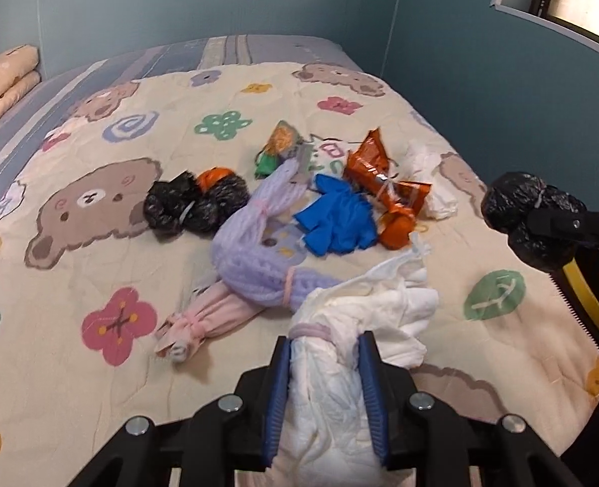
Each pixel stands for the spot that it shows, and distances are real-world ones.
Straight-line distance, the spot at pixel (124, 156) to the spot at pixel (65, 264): 8.5 inches.
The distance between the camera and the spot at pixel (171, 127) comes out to 19.2 inches.
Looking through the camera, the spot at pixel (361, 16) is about 52.6 inches away.
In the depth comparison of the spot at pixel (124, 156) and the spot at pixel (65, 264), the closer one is the spot at pixel (65, 264).
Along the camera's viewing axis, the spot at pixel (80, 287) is 10.8 inches out.
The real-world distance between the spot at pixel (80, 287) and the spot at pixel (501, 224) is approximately 15.7 inches.
